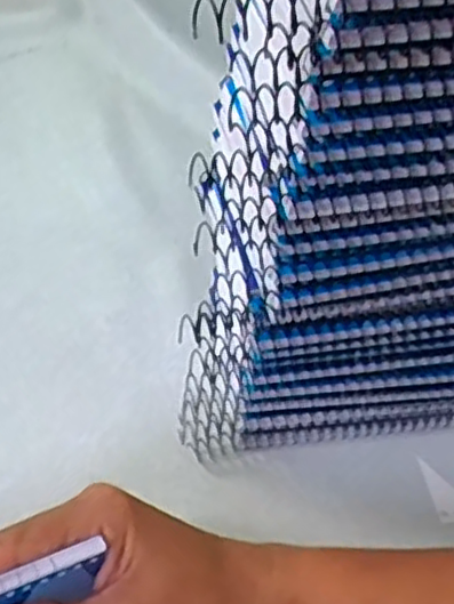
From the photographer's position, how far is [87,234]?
1.541 ft

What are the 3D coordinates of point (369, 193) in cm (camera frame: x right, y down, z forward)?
(4.8, -3.6, 26.9)

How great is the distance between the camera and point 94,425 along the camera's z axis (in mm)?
394

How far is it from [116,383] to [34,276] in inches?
3.48

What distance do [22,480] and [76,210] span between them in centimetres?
18.3

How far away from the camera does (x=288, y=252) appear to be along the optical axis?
11.19 inches

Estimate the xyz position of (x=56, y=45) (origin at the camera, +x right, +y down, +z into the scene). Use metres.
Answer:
(-0.130, -0.195, 0.588)

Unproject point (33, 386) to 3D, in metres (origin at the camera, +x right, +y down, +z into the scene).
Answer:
(-0.104, 0.045, 0.405)

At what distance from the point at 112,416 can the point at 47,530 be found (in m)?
0.125

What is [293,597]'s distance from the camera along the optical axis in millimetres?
301

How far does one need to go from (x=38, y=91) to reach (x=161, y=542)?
376mm

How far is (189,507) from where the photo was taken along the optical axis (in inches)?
14.94

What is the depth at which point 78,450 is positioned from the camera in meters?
0.386

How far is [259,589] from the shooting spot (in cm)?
30.0

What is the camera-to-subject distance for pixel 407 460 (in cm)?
40.0

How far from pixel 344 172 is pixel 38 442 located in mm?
216

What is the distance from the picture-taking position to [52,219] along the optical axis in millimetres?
478
